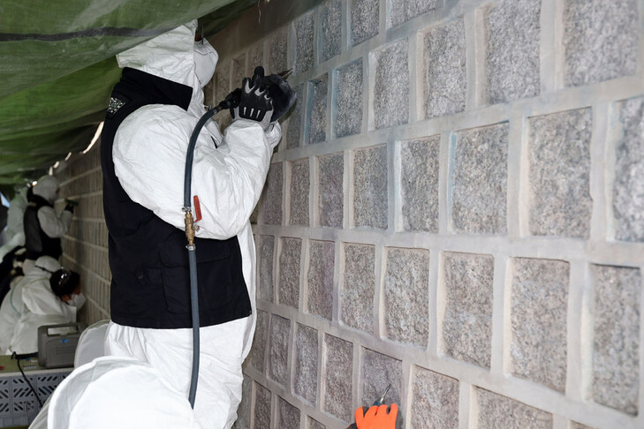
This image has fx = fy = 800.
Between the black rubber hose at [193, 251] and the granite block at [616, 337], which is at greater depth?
The black rubber hose.
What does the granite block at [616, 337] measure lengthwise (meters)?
Approximately 0.22 meters.
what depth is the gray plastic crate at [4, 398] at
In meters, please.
Approximately 2.76 meters.
